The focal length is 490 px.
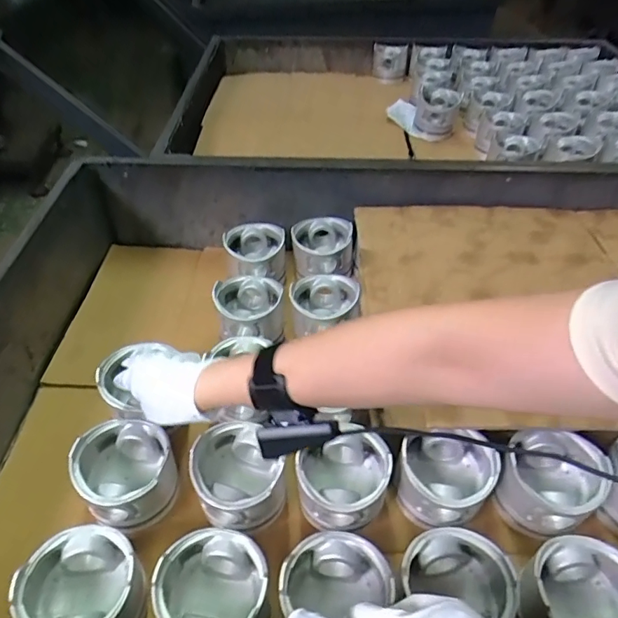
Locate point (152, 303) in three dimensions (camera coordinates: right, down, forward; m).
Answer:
(-0.297, -0.011, 0.923)

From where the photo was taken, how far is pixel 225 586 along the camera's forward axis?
49.8cm

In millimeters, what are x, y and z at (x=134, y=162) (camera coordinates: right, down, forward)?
(-298, -251, 833)

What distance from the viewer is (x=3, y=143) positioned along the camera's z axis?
199.9 centimetres

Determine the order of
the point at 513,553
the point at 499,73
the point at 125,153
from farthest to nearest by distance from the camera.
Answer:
1. the point at 499,73
2. the point at 125,153
3. the point at 513,553

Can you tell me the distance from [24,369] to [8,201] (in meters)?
1.604

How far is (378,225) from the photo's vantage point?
84.4cm

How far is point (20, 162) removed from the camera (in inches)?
85.13

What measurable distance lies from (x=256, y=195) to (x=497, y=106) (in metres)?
0.561

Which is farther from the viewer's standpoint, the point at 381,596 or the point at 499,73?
the point at 499,73

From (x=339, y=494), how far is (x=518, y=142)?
2.462ft

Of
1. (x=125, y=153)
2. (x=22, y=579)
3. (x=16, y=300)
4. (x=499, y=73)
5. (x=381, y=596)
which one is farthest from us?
(x=499, y=73)

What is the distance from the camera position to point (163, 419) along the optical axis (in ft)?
1.551

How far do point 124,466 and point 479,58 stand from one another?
45.50 inches

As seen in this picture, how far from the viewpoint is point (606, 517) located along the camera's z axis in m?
0.557

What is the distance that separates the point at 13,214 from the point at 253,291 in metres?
1.659

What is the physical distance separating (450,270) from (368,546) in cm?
43.9

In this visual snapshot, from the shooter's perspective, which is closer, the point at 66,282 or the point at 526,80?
the point at 66,282

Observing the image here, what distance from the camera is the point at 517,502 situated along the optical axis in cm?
54.0

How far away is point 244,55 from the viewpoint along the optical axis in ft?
4.435

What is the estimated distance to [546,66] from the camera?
3.584ft

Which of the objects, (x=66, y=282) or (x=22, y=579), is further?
(x=66, y=282)

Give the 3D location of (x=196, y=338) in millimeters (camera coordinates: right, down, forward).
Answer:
(-213, 55, 923)
